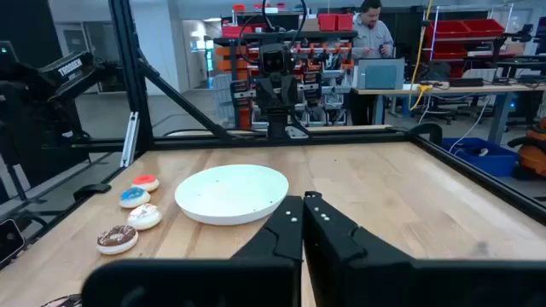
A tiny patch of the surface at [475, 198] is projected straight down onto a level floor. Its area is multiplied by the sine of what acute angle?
Roughly 90 deg

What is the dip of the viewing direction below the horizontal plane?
Roughly 21 deg

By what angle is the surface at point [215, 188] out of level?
Roughly 5 deg

